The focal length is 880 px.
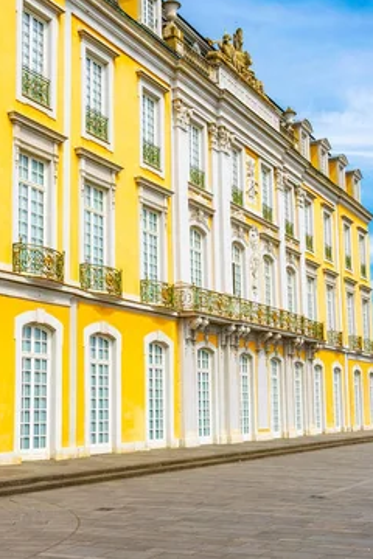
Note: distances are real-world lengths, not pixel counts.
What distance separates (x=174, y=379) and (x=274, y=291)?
9.43 m

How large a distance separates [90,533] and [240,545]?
6.10 feet

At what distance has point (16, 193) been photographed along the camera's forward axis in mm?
18466

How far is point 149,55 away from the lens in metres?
24.5

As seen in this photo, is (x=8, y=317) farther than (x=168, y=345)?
No

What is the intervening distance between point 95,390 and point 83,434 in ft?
4.11

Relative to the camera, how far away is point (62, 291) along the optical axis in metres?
19.6

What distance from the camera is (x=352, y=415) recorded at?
42.0 m

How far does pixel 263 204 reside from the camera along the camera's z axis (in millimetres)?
32738

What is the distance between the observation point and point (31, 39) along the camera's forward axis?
64.5ft

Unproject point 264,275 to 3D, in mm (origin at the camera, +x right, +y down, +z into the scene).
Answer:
(2883, -153, 32600)

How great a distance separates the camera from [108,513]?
1182cm

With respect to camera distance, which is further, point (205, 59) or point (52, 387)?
point (205, 59)

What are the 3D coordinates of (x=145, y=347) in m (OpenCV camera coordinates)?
(-1.09, 1.78, 23.48)

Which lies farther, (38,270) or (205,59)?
(205,59)

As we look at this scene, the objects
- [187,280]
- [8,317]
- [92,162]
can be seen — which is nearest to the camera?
[8,317]

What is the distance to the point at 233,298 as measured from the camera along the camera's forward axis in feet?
92.4

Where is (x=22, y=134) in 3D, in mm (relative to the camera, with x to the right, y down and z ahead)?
(-3522, -3116, 18665)

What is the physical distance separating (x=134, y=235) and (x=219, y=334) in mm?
5599

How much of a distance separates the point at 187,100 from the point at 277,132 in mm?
7595

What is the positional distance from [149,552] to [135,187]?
15.5 meters

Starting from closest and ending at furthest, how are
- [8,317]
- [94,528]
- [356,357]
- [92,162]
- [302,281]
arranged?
[94,528]
[8,317]
[92,162]
[302,281]
[356,357]

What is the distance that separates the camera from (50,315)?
19223mm
